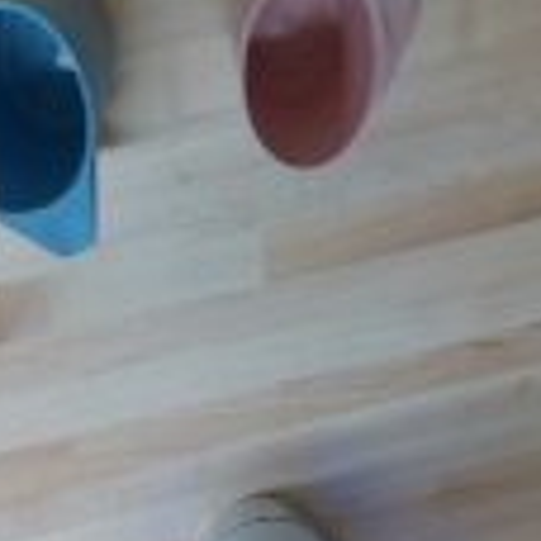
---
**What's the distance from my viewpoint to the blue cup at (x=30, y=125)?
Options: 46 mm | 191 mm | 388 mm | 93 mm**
388 mm

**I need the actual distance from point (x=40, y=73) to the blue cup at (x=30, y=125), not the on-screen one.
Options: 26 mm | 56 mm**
26 mm

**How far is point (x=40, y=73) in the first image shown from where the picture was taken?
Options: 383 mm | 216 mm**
383 mm

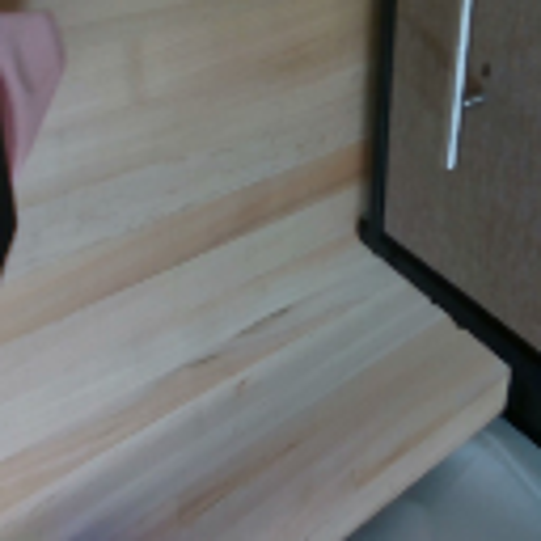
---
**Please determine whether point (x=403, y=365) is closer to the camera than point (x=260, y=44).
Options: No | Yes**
No

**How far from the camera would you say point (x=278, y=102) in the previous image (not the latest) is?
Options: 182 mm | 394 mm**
394 mm

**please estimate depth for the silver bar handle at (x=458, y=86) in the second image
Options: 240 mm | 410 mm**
410 mm

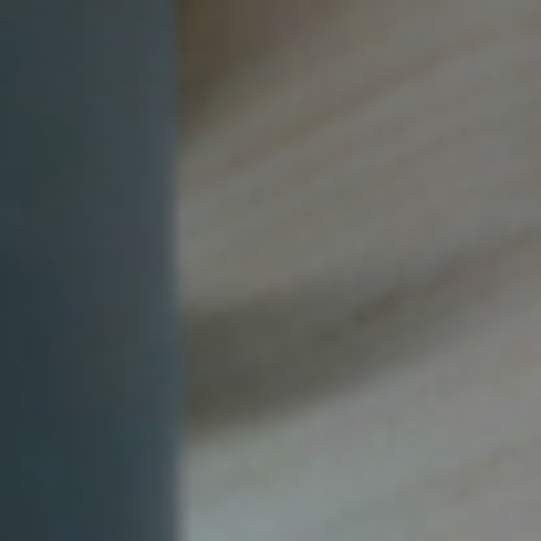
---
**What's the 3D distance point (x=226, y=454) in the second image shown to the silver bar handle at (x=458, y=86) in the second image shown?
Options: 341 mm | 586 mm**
341 mm

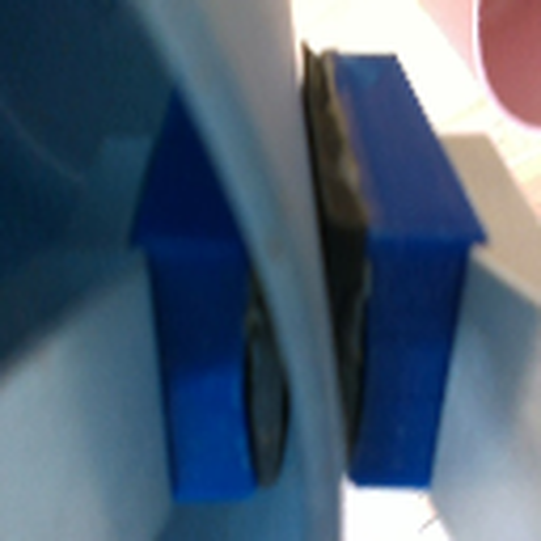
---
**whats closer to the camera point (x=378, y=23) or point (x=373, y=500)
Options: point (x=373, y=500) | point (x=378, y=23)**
point (x=378, y=23)

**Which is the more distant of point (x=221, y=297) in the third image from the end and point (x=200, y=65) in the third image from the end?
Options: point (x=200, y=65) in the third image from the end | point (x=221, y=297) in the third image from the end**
point (x=221, y=297) in the third image from the end

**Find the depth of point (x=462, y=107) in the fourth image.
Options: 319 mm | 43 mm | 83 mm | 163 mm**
319 mm

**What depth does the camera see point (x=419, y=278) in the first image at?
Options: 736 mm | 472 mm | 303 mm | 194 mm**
472 mm

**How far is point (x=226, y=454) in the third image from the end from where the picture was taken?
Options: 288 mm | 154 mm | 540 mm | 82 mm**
540 mm

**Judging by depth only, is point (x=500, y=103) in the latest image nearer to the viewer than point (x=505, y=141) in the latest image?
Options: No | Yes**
Yes

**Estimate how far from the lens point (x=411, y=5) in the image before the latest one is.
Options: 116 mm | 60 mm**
116 mm

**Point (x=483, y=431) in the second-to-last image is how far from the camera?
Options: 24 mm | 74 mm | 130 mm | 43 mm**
130 mm

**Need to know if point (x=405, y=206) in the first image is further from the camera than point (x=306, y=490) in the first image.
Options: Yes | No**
No

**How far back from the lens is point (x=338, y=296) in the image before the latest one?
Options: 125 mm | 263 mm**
125 mm

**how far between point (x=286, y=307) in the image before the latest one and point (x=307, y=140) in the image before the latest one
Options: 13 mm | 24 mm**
13 mm

